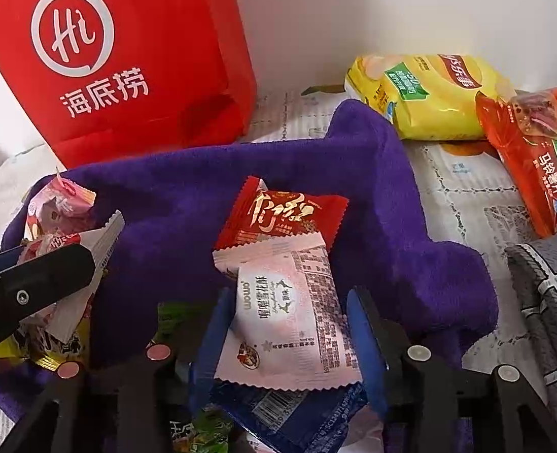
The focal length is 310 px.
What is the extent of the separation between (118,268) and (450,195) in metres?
0.25

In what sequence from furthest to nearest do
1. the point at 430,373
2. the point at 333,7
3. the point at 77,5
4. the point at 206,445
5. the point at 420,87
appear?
the point at 333,7, the point at 420,87, the point at 77,5, the point at 206,445, the point at 430,373

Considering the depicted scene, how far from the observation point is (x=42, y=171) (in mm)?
338

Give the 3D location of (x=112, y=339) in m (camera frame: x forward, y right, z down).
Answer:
(0.169, -0.105, 0.072)

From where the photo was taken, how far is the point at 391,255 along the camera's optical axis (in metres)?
0.16

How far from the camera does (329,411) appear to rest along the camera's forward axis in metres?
0.10

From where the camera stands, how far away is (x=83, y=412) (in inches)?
2.18

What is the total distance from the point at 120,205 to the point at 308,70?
0.24m

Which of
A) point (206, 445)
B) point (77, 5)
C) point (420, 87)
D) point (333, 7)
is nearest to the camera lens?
point (206, 445)

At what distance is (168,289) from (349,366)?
5.03 inches

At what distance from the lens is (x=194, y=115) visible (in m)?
0.24

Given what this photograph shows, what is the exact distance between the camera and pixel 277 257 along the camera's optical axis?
0.12 m

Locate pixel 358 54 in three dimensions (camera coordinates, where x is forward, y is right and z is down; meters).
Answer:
(0.303, 0.088, -0.191)

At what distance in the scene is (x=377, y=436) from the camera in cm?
10.7

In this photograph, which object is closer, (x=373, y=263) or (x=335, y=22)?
(x=373, y=263)

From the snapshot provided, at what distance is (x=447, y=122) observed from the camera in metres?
0.22

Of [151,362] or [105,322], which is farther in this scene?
[105,322]

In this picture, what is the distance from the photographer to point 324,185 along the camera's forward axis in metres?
0.21

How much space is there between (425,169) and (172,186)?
199mm

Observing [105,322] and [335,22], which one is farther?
[335,22]

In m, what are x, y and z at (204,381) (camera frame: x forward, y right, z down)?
(0.075, -0.020, 0.042)

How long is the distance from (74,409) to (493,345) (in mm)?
183

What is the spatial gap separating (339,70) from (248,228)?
0.24 metres
